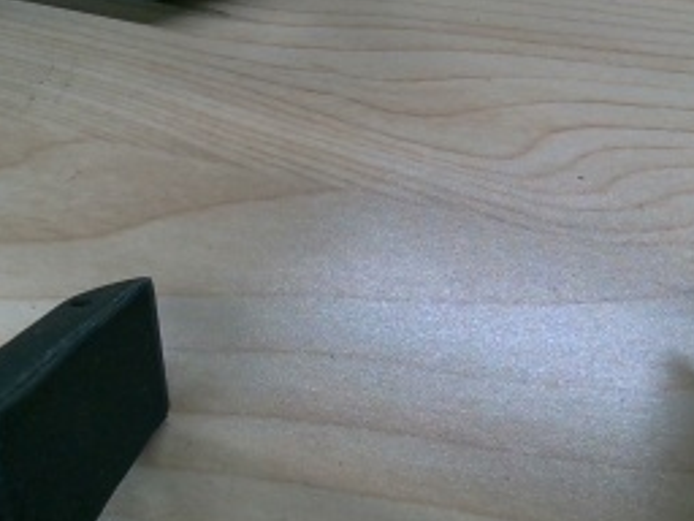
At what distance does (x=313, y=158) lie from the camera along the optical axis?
119 mm

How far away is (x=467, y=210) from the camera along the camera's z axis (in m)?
0.112

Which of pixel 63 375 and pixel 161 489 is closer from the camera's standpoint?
pixel 63 375

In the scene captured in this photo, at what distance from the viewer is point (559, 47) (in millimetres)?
129

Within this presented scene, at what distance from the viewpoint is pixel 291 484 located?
9.1 centimetres

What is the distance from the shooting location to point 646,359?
0.314 ft

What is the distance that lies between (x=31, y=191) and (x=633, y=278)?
0.381 feet

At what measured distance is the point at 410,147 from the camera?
0.119 m

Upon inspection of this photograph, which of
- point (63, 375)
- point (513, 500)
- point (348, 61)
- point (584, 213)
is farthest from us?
point (348, 61)

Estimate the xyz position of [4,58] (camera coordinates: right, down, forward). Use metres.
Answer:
(-0.077, -0.045, 0.138)

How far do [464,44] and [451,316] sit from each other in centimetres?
6.6

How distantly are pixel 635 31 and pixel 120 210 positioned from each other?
0.390ft

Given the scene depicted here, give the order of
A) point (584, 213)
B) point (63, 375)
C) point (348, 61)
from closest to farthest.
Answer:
1. point (63, 375)
2. point (584, 213)
3. point (348, 61)

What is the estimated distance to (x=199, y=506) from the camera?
9.1 centimetres

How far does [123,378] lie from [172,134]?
0.065 metres

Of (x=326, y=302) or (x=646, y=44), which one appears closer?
(x=326, y=302)

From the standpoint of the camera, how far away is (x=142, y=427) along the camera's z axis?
8.1 cm

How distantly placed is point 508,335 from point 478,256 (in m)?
0.016

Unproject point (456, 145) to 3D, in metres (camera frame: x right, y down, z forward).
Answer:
(0.023, -0.023, 0.119)

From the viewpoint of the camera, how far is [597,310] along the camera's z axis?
100 mm

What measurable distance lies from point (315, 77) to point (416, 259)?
4.9 centimetres

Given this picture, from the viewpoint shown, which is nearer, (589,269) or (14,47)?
(589,269)

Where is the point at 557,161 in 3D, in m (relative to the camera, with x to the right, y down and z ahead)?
(0.042, -0.020, 0.115)
